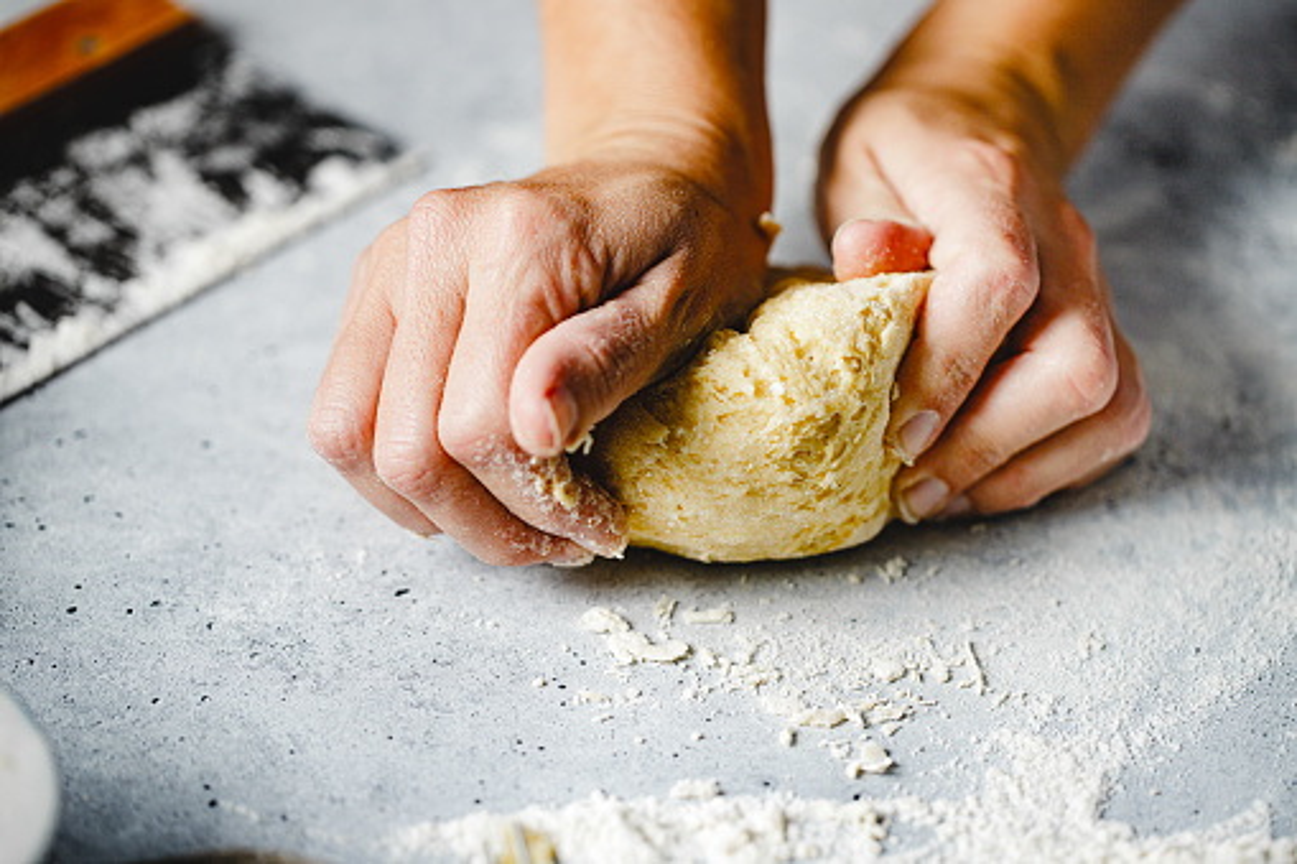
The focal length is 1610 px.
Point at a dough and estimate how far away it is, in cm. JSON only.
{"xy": [770, 426], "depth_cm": 39.5}
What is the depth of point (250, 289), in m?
0.525
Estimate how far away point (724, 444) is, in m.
0.399
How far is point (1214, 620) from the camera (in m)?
0.431
